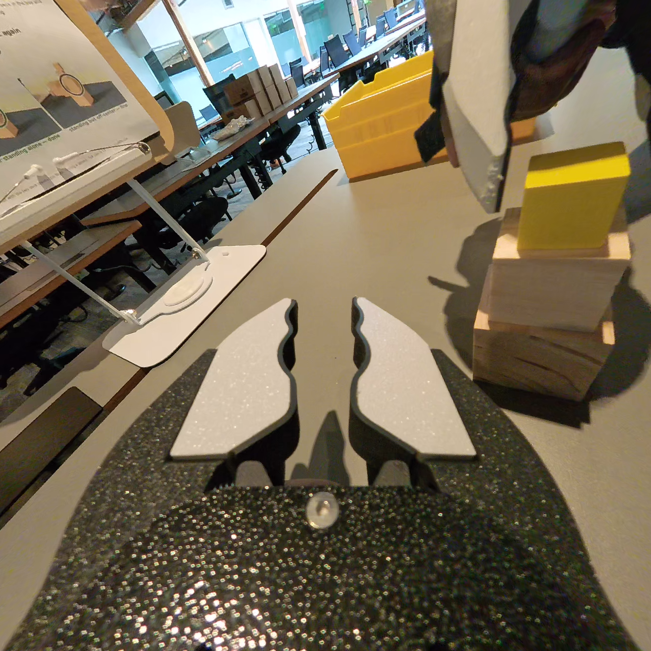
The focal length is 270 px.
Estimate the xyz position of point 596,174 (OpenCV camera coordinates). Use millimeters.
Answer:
(83, -46, 84)

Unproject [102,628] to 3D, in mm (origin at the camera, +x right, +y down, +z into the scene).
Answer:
(-31, 42, 38)

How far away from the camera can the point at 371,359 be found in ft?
0.30

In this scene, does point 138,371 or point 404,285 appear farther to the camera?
point 138,371

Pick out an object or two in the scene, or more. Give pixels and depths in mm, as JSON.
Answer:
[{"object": "grey tabletop", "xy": [370, 246], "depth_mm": 313}, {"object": "yellow painted wooden cube", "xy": [574, 197], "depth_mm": 88}, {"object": "medium pale wooden cube", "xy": [553, 285], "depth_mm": 108}, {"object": "large bare wooden cube", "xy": [535, 359], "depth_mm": 135}]

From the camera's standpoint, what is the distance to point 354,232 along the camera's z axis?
349 mm

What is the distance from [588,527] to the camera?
0.11 m

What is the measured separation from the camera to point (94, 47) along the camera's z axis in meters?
0.32

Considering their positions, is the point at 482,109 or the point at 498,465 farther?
the point at 482,109

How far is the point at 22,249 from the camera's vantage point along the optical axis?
3.42 meters

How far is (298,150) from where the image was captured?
13.488 ft

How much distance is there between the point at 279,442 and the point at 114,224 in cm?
190.3

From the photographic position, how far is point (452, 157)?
13.9cm

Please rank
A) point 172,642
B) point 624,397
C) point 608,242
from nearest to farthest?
1. point 172,642
2. point 608,242
3. point 624,397

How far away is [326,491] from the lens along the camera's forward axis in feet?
0.17

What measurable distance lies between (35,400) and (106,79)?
1.312 ft

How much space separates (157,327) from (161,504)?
0.35 metres

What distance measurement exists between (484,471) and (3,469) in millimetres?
425
